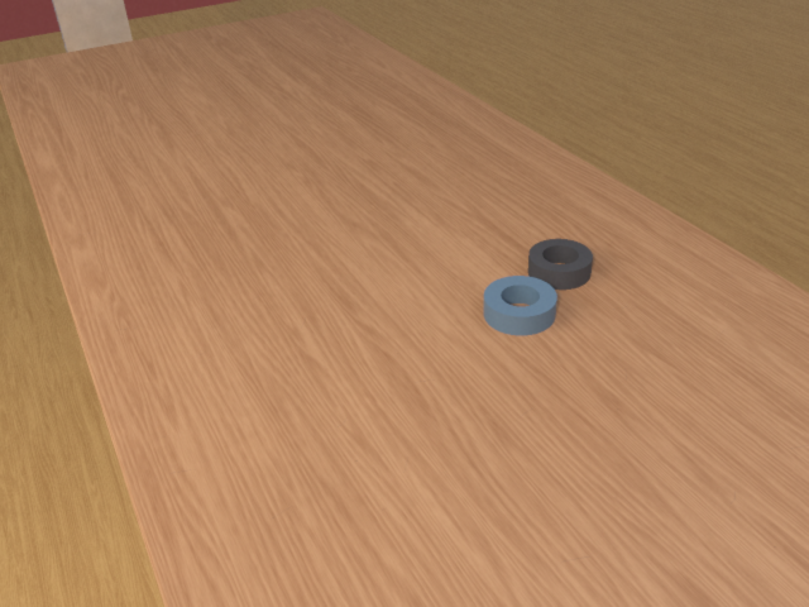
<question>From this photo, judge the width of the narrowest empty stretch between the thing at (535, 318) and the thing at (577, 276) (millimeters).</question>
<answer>17 millimeters.</answer>
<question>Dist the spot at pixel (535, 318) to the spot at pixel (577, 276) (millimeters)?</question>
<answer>79 millimeters.</answer>
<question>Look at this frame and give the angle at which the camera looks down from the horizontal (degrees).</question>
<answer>35°.</answer>
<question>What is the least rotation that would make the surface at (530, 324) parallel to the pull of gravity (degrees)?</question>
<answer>0°.</answer>
